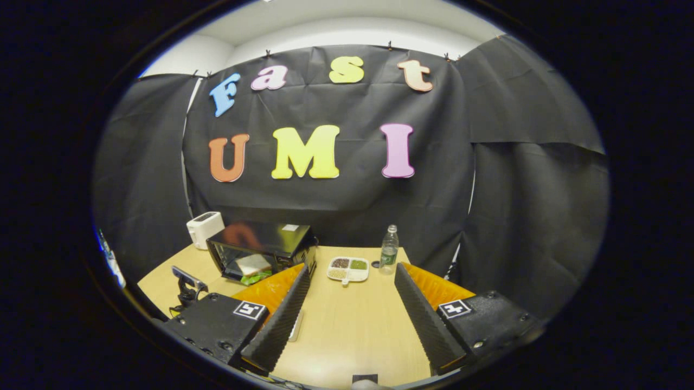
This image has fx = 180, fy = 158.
[request] How far is the surface at column 271, row 177 from me, looking through this camera?
[reply] roughly 863 mm
[request] So how far away from us is the surface at column 297, row 263 in this picture?
[reply] roughly 465 mm
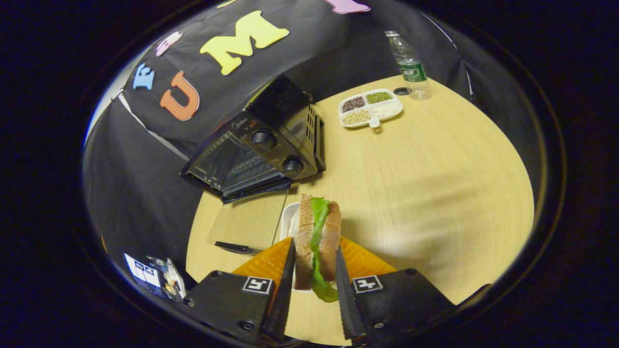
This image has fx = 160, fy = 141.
[request] How far is the surface at column 434, row 190 from me, looking through this camera?
[reply] roughly 165 mm
[request] So how far away from us is the surface at column 337, row 235 in this picture?
[reply] roughly 120 mm
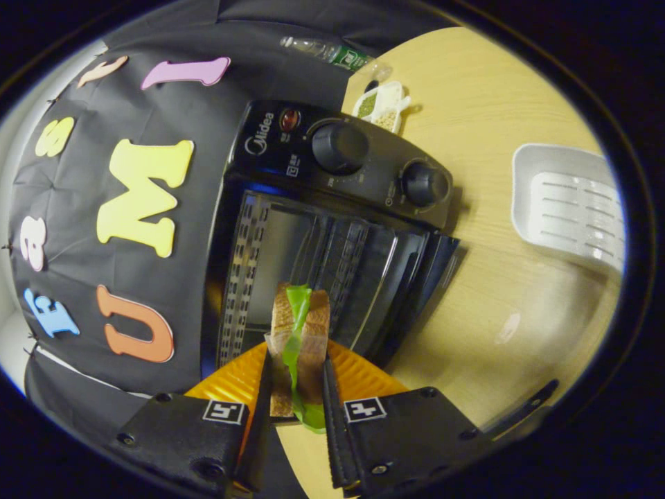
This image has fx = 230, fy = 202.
[request] How far is the surface at column 178, row 206 from me, looking through this camera?
[reply] roughly 479 mm
[request] So how far away from us is the surface at column 154, row 143 in this picture?
[reply] roughly 399 mm
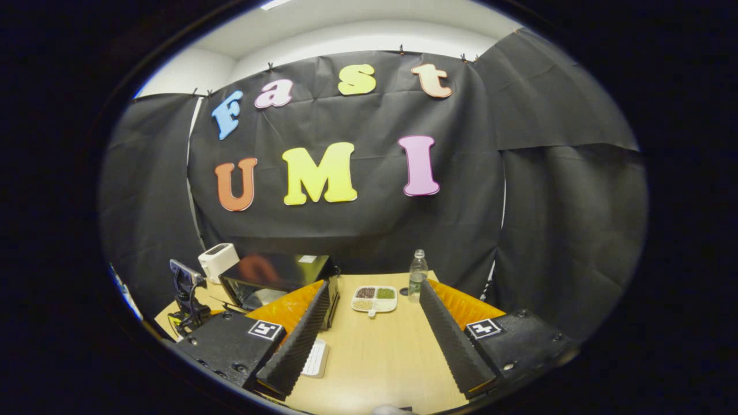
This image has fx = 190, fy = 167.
[request] How far is the surface at column 369, row 245 from me, looking through this camera?
[reply] roughly 856 mm
[request] So how far away from us is the surface at column 490, row 301 in this picture?
[reply] roughly 806 mm
